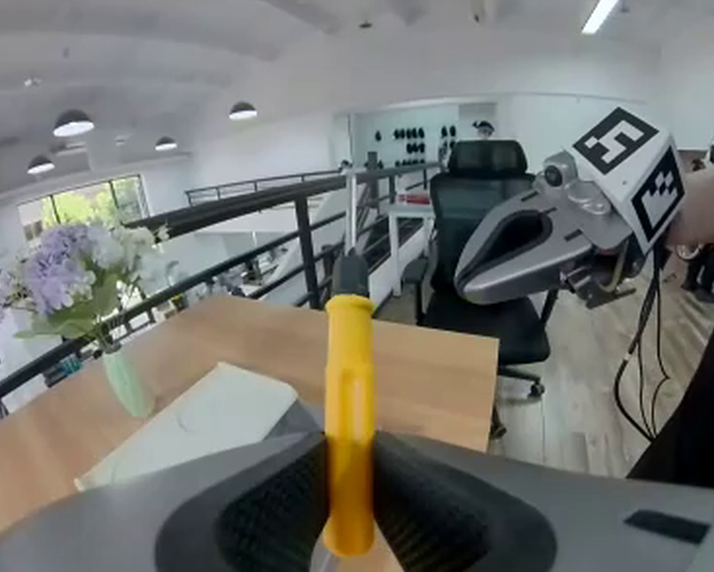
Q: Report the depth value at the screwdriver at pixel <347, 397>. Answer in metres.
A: Maybe 0.108 metres.
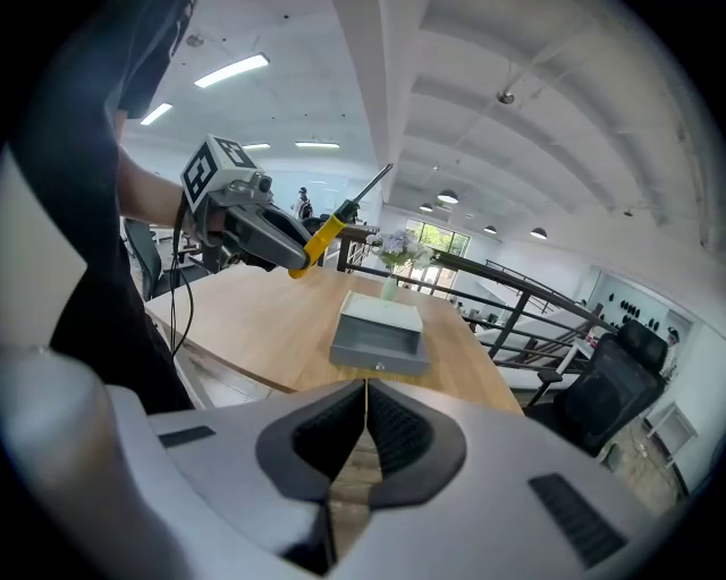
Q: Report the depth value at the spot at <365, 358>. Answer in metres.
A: Maybe 0.375 metres.
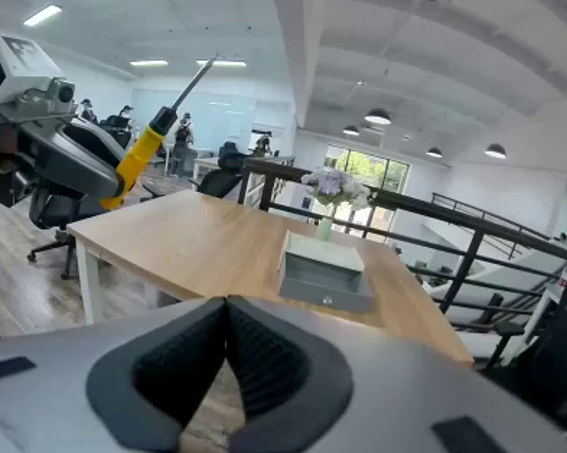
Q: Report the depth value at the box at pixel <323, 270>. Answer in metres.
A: Maybe 0.680 metres.
